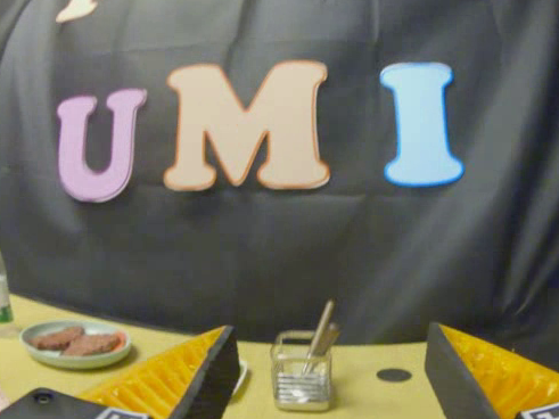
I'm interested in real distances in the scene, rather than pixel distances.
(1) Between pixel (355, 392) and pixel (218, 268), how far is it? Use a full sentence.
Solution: Pixel (218, 268) and pixel (355, 392) sit about 42.6 centimeters from each other.
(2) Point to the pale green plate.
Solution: (77, 356)
